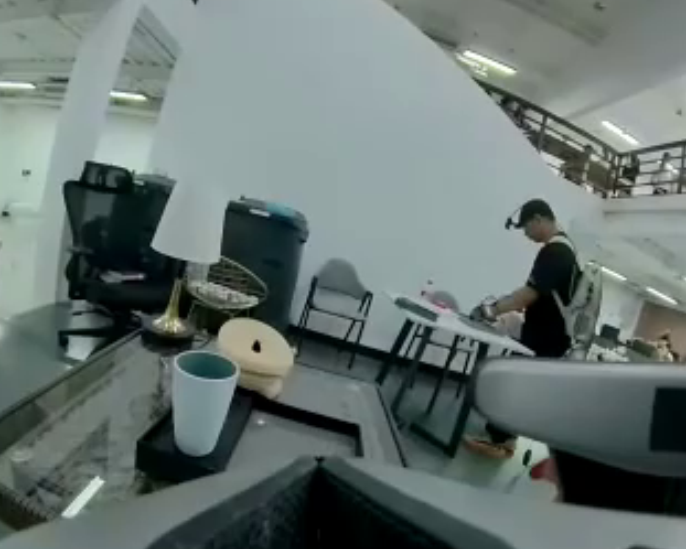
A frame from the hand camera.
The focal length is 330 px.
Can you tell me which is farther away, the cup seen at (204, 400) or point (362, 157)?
point (362, 157)

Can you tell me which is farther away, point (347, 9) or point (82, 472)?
point (347, 9)

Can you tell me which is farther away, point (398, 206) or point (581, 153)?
point (581, 153)

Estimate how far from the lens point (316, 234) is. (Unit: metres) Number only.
2.84

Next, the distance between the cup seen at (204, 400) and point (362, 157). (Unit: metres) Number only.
2.73

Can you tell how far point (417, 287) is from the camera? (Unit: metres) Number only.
2.96

